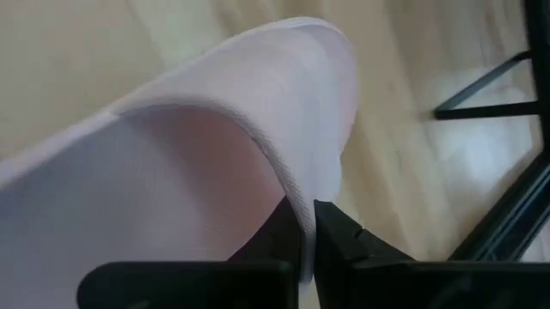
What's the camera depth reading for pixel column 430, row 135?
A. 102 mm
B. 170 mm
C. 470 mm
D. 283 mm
D. 283 mm
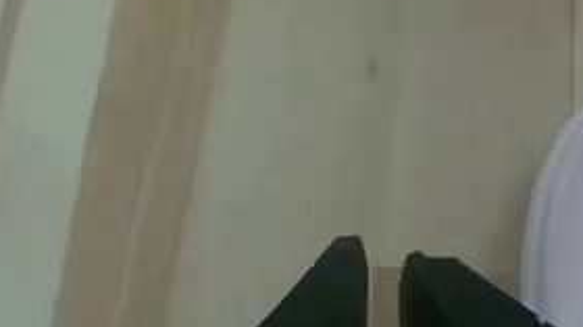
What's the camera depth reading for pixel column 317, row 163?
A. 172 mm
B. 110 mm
A. 172 mm
